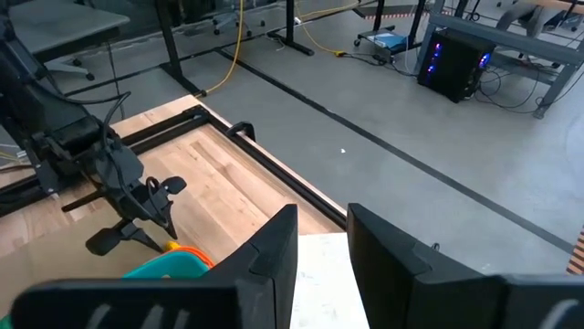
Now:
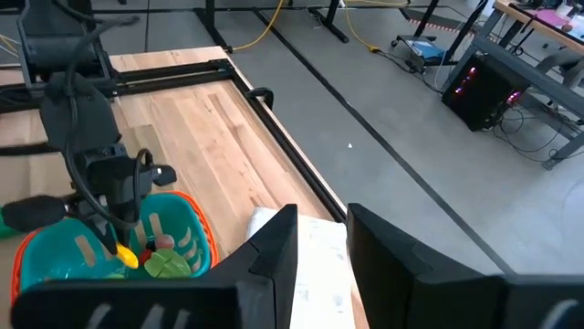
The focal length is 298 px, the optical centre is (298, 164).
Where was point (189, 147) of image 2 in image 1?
[184, 200]
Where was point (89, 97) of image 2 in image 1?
moved
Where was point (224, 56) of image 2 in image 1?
[197, 102]
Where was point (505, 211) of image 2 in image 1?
[511, 170]
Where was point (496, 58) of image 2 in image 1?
[456, 29]
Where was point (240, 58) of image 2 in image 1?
[214, 99]
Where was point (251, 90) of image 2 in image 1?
[230, 127]
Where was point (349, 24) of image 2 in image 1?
[309, 37]
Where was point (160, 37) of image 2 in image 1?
[132, 101]
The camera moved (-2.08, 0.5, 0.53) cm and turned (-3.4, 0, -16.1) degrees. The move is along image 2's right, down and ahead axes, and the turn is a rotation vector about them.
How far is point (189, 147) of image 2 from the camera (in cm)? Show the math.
Same point in image 1: (184, 200)
Lens distortion: small
Corrected for the turn = (184, 200) rotated by (3.4, 0, 16.1) degrees = (181, 150)
Parallax in x = 181 − 189 = -8 px, too small to triangulate
Estimated depth ≈ 69.3 cm
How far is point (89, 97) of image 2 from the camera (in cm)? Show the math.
Same point in image 1: it moved, so can't triangulate
Estimated depth ≈ 29.7 cm
